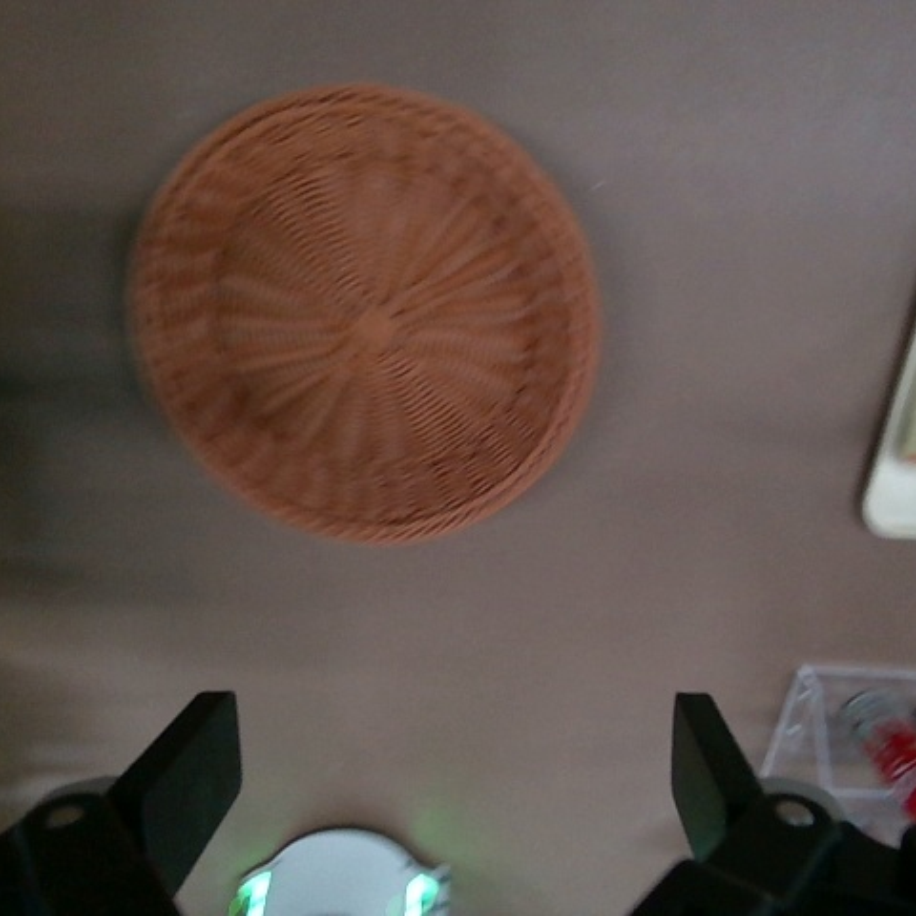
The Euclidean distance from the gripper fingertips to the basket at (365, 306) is 15 inches.
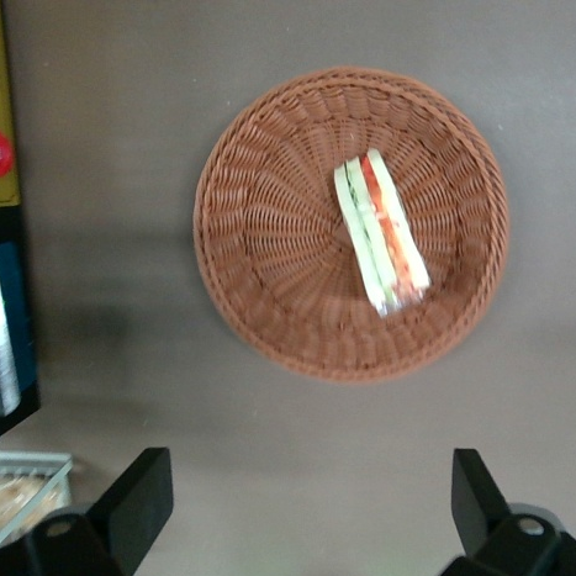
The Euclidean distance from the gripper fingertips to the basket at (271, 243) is 14 inches.
